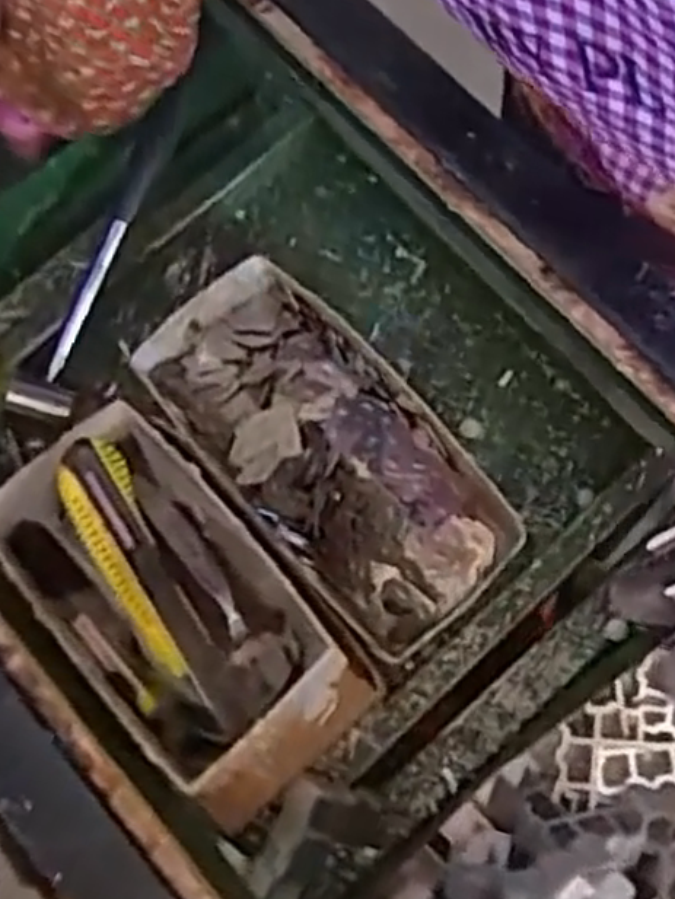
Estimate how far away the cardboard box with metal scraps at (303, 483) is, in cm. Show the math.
Endpoints: (194, 299), (466, 611)
Real size ≈ 25.3 cm
Size in pixels = √((466 − 194)² + (611 − 299)²) = 414 px
Focal length ≈ 1000 px
Distance from the camera = focal length × real size / size in pixels = 1000 × 25.3 / 414 = 61.1 cm
